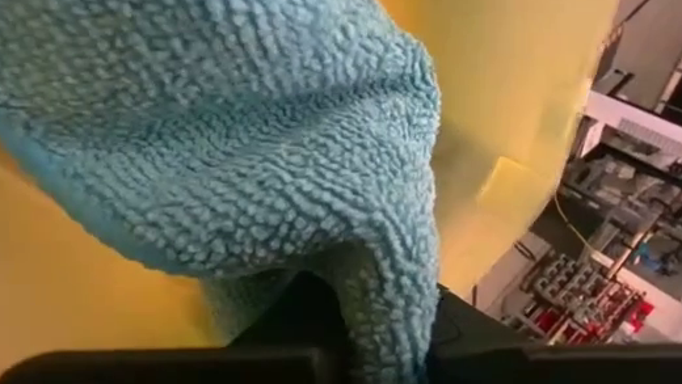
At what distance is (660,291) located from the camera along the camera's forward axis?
155.83 inches

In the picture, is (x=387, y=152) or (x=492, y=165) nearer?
(x=387, y=152)

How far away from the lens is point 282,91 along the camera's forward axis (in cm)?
6.6

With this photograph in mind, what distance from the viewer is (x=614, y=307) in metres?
4.228

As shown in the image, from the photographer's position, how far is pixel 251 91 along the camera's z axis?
0.064 metres

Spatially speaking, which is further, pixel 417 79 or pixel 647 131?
pixel 647 131

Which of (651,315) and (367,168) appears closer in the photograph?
(367,168)

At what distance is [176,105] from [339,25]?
28 millimetres

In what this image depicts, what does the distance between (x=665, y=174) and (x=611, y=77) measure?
2.700ft

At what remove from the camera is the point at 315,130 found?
6.8 cm

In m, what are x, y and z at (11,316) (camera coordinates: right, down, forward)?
(-0.091, 0.034, 0.112)

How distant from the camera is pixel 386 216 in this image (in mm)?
65

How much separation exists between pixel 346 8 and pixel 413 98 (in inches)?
0.77

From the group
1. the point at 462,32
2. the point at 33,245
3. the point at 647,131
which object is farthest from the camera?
the point at 647,131

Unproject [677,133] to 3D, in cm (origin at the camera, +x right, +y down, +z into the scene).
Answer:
(215.5, -38.0, 279.1)

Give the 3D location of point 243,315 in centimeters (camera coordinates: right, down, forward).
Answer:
(-2.0, 2.5, 8.7)

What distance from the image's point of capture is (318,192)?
6.3cm

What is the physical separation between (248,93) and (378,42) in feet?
0.078

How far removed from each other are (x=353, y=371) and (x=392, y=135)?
0.124 ft

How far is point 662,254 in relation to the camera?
374.5 centimetres

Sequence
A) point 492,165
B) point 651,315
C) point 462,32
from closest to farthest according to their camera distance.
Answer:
point 462,32 < point 492,165 < point 651,315

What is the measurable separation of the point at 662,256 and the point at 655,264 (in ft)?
0.346

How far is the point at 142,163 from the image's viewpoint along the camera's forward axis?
6.3 cm
